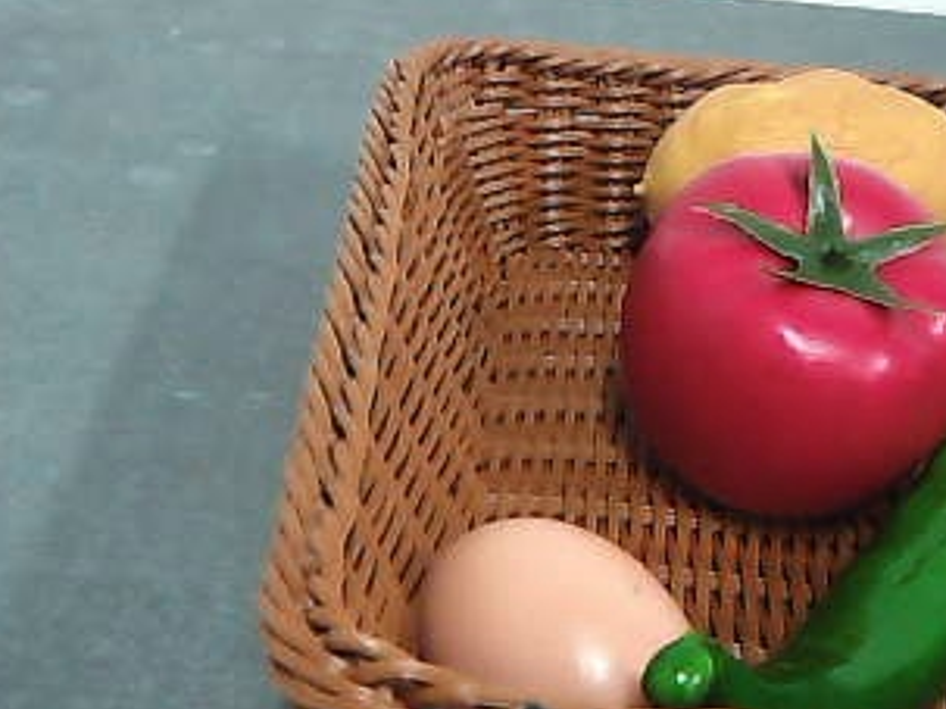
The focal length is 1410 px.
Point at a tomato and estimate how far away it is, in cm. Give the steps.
Location: (803, 332)
Opposite edges: (666, 462), (922, 206)
Size in the image = sqrt((922 - 666)^2 + (462 - 206)^2) = 362 px
Physical size: about 8.2 cm
Depth = focal length * physical size / size in the image = 1410 * 8.2 / 362 = 31.9 cm
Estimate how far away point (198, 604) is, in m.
0.306
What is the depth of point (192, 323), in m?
0.404
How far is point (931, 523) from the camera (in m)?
0.293
